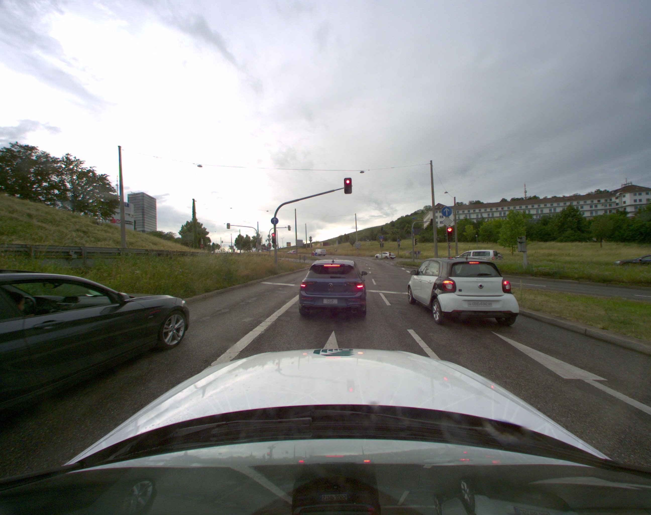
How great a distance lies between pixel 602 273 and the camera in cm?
1460

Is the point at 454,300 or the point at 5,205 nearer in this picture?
the point at 454,300

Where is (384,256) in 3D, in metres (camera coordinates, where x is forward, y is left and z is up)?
(45.22, -10.13, -0.15)

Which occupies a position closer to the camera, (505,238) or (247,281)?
(247,281)

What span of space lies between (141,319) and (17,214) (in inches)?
1317

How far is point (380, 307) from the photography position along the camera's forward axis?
23.4 ft

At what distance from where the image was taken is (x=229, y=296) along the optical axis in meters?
9.28

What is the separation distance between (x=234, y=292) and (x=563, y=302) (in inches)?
456

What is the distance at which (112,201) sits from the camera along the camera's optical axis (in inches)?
1561

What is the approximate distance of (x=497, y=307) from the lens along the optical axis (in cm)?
512

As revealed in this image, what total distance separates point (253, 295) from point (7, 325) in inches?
293

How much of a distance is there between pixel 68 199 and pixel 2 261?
46.7 metres

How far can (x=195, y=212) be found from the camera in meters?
47.0

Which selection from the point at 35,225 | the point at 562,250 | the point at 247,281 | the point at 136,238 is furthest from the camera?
the point at 562,250

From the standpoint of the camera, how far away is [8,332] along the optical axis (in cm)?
210

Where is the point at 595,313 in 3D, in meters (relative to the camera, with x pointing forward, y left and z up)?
(5.92, -6.44, -1.37)

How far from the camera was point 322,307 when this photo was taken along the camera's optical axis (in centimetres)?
577

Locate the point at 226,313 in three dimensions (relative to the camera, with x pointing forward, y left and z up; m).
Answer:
(6.52, 2.76, -1.53)

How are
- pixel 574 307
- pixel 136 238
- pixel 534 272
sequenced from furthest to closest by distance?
pixel 136 238
pixel 534 272
pixel 574 307

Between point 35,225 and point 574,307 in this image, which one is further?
point 35,225

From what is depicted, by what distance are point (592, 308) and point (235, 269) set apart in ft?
43.0

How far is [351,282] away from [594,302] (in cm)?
823

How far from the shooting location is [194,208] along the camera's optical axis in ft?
155
